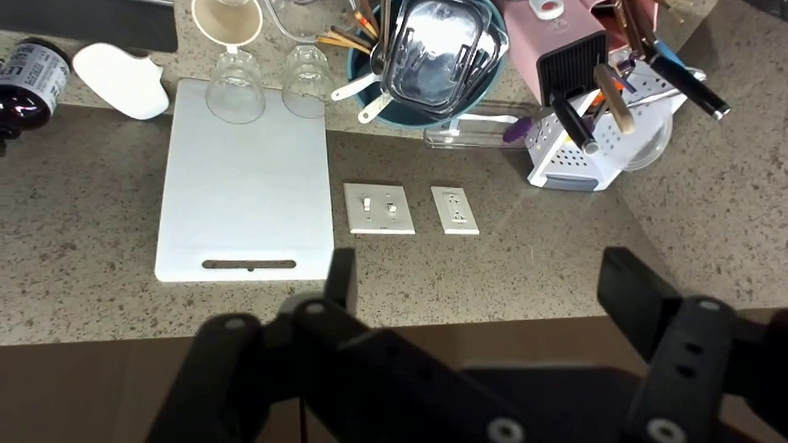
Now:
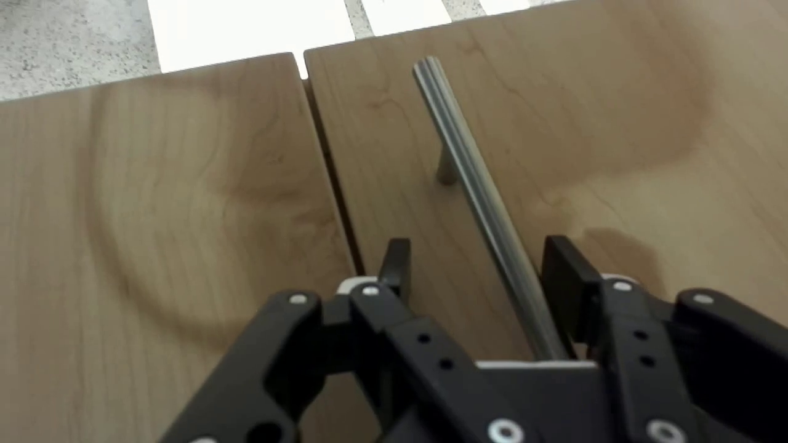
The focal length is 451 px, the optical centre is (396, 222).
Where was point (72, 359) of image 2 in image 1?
out of view
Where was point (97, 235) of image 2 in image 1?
out of view
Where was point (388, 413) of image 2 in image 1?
on the gripper
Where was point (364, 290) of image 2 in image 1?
on the gripper
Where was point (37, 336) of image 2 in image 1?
out of view
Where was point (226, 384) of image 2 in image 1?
on the gripper
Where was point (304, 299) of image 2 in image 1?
on the gripper
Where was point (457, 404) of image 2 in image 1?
on the gripper
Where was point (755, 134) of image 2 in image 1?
out of view
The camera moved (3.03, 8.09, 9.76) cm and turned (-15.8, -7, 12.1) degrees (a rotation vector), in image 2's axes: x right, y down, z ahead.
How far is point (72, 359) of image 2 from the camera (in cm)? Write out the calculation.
Match in image 1: out of view, so can't triangulate
Estimated depth: about 15.6 cm
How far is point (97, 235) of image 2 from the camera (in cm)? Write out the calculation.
Match in image 1: out of view, so can't triangulate
Estimated depth: about 17.7 cm
